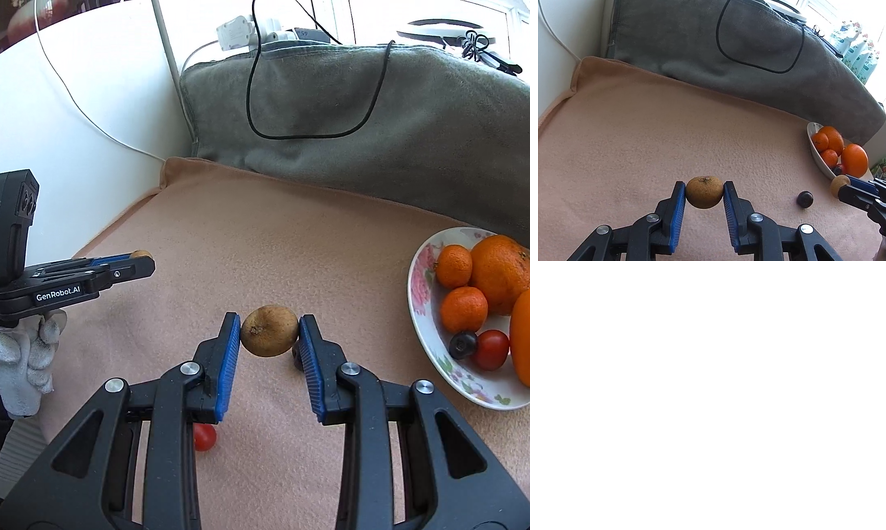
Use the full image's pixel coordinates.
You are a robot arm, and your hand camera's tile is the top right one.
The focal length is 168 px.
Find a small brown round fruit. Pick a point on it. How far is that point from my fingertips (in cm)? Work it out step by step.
Where the fingertips would meet: at (704, 186), depth: about 13.1 cm
Small brown round fruit: at (704, 192), depth: about 10.9 cm
Forward = object depth - fingertip depth = 10.9 - 13.1 = -2.2 cm
Right of the fingertips: about 0.0 cm
Down from the fingertips: about -0.2 cm
Total distance = sqrt(forward^2 + right^2 + down^2) = sqrt((-2.2)^2 + 0.0^2 + (-0.2)^2) = 2.2 cm
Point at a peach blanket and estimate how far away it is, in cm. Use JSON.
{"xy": [626, 139], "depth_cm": 18.5}
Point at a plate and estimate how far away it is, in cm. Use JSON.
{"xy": [817, 157], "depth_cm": 25.3}
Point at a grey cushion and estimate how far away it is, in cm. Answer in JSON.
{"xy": [724, 43], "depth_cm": 23.6}
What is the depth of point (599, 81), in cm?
22.5
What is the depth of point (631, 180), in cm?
15.4
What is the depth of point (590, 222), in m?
0.111
